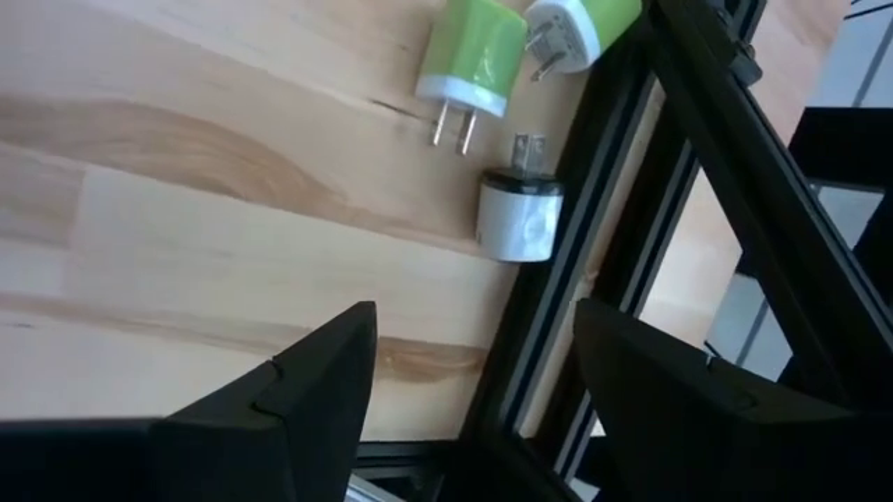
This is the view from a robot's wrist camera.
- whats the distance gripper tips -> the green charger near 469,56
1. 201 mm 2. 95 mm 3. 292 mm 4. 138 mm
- 2
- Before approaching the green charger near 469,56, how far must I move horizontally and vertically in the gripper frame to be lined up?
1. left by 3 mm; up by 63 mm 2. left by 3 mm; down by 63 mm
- 1
